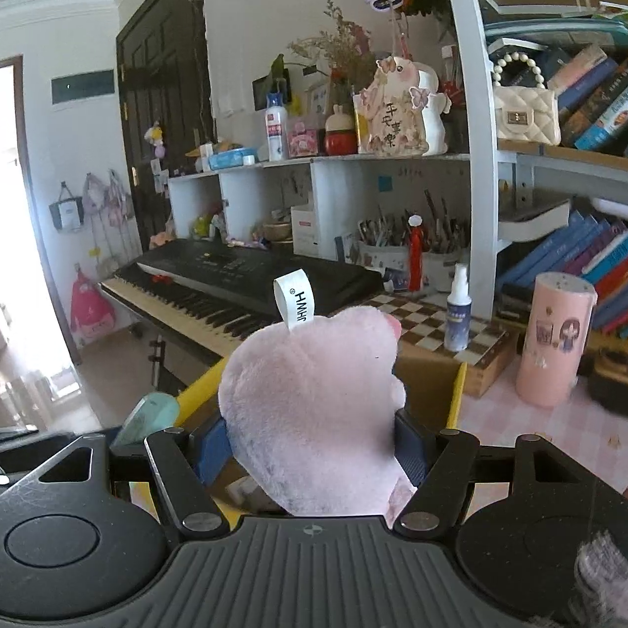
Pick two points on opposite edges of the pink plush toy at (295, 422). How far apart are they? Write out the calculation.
Actual size ≈ 5.4 cm
Edges: (227, 429), (395, 414)
Size in the image = √((395 − 227)² + (429 − 414)²) = 169 px
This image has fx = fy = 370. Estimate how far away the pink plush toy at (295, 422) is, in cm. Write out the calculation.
Depth = focal length × actual size / size in the image = 370 × 5.4 / 169 = 11.8 cm
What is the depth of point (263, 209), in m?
1.178
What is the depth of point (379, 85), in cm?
51.9
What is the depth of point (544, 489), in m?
0.058
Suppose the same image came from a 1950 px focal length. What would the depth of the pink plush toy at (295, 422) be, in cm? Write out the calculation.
Depth = focal length × actual size / size in the image = 1950 × 5.4 / 169 = 62.3 cm
